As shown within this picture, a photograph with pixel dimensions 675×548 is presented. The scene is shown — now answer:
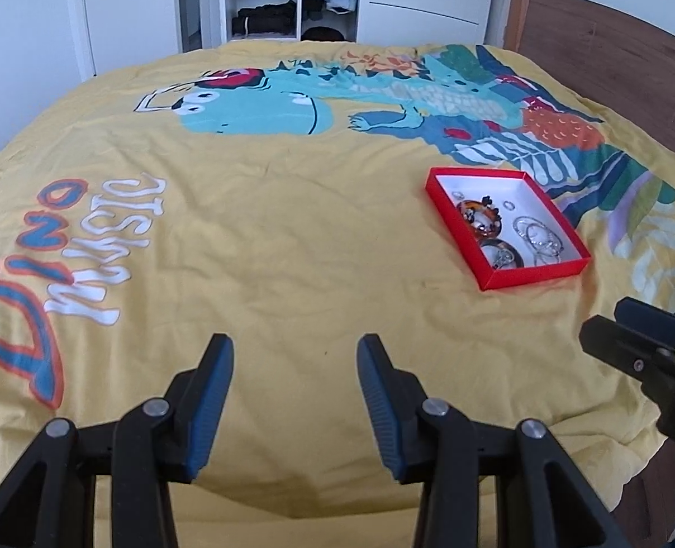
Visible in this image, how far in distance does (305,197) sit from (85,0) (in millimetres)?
2381

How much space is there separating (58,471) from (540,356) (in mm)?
400

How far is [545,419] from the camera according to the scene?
0.279 meters

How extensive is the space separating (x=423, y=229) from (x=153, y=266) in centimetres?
33.8

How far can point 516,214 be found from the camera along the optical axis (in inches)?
19.68

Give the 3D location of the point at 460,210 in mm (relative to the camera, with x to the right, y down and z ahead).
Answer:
(178, -88, 467)

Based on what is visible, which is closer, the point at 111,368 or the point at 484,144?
the point at 111,368

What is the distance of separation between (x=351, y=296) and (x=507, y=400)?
7.70 inches

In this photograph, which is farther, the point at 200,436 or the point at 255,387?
the point at 255,387

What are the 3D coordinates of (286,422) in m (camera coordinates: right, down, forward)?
(-0.038, 0.120, 0.257)

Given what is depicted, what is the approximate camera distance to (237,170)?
19.51 inches

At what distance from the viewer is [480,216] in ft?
1.579

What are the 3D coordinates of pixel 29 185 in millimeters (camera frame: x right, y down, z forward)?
(-562, -157, 425)

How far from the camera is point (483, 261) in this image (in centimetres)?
38.1

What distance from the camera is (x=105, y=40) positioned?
144.1 centimetres

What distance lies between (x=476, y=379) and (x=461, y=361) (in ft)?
0.081

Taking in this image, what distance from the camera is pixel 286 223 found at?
0.428 metres

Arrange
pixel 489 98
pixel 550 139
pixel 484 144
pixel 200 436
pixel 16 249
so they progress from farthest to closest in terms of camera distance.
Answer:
pixel 489 98 > pixel 550 139 > pixel 484 144 > pixel 16 249 > pixel 200 436

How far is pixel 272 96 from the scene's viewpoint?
0.716 metres

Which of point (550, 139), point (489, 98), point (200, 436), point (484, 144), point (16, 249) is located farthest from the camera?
point (489, 98)

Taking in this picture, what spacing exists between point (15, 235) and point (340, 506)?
0.547m

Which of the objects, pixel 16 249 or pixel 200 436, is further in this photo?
pixel 16 249

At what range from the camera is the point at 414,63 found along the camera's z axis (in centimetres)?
100.8
